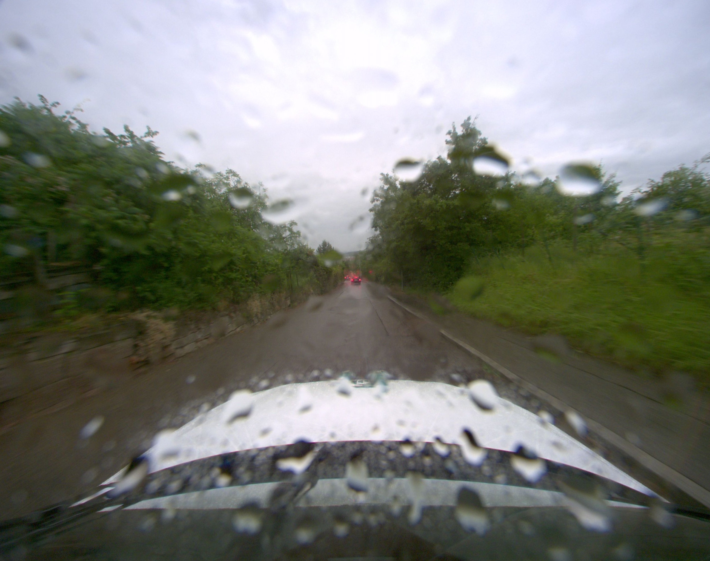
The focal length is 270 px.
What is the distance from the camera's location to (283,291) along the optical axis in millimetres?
12086

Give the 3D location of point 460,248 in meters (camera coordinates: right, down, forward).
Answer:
(4.48, -1.35, 11.88)

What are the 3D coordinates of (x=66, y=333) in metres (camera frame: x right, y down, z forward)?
(-3.41, 0.63, 3.09)

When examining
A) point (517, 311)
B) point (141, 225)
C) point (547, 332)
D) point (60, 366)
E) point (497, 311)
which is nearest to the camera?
point (60, 366)

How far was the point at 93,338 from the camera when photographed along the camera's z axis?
337 cm

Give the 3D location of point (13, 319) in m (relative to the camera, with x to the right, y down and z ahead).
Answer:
(-3.92, 0.45, 3.01)

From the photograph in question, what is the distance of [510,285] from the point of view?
7.18 metres

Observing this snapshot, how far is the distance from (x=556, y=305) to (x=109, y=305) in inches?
301

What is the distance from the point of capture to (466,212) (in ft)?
37.6

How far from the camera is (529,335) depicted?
18.2 feet

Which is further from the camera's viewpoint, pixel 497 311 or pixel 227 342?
pixel 497 311

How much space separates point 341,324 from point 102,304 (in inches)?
215

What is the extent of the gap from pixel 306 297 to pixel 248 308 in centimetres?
905

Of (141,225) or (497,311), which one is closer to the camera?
(141,225)

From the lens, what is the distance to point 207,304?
19.3 feet

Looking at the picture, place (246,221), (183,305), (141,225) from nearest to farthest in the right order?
(141,225) → (183,305) → (246,221)

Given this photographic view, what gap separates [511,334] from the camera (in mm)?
5709

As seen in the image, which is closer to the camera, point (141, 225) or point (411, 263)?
point (141, 225)

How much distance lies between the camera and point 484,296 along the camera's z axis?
8.30m

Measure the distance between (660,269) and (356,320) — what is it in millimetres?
7077

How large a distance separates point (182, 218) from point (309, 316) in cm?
537

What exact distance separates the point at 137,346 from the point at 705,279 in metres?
8.20

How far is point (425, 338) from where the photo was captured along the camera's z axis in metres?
6.38
